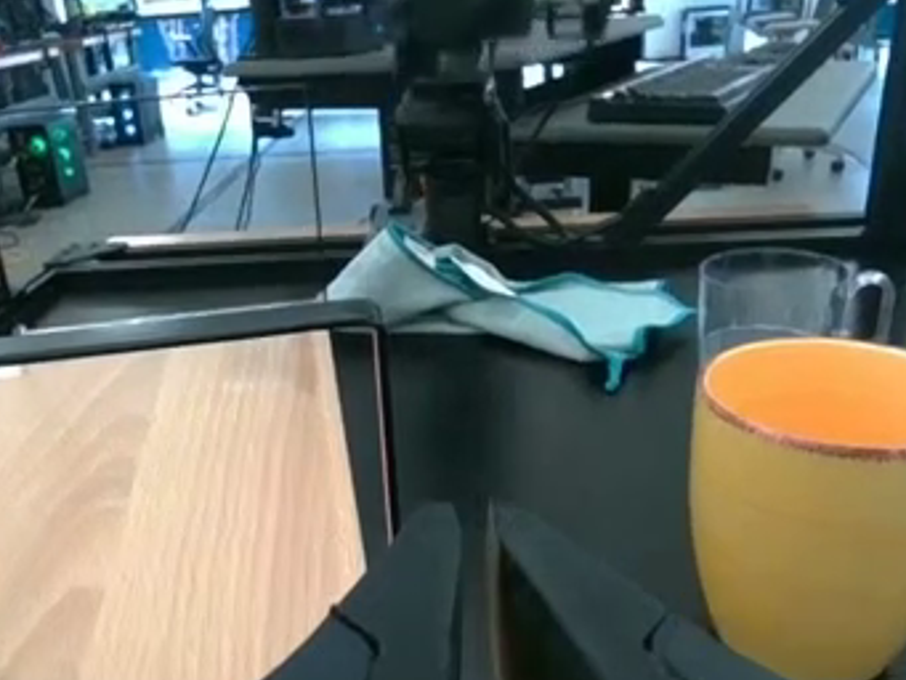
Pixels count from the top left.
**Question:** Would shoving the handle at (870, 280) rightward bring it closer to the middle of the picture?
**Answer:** no

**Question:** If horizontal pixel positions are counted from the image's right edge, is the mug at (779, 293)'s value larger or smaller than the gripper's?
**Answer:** smaller

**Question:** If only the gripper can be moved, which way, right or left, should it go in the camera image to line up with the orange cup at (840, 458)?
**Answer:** right

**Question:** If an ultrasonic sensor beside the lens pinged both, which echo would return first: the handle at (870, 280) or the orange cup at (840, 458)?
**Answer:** the orange cup

